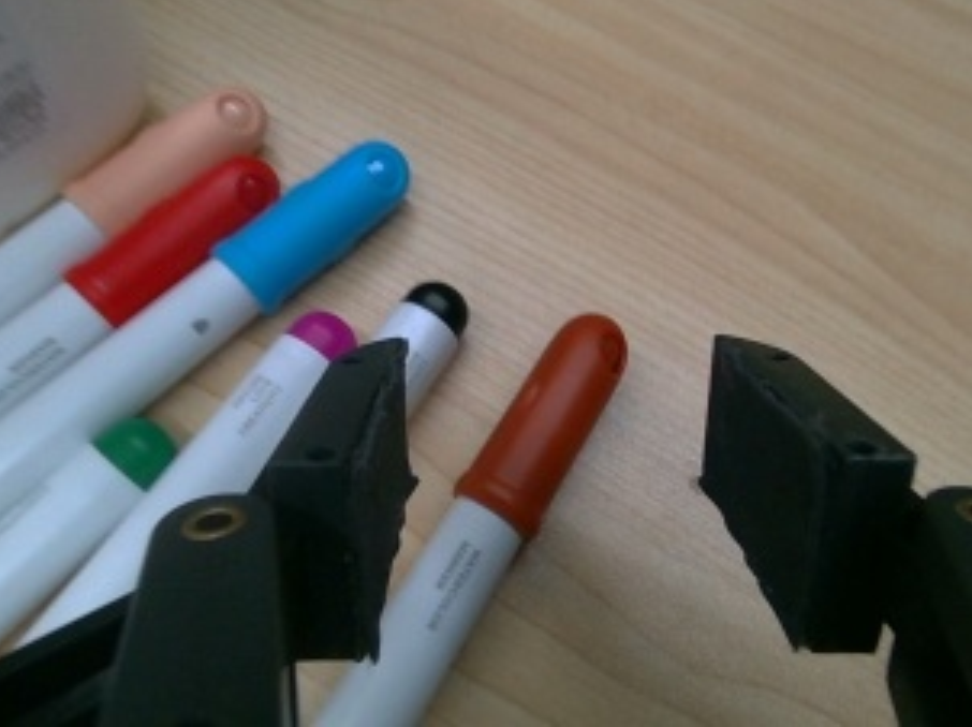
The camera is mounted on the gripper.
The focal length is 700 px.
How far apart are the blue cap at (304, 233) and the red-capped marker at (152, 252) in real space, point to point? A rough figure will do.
The red-capped marker at (152, 252) lies at a distance from the blue cap at (304, 233) of about 3 centimeters.

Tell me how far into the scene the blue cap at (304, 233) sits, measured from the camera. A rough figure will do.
Judging by eye, the blue cap at (304, 233) is 14 centimeters from the camera.

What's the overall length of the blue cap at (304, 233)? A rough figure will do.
The estimated length of the blue cap at (304, 233) is 4 centimeters.

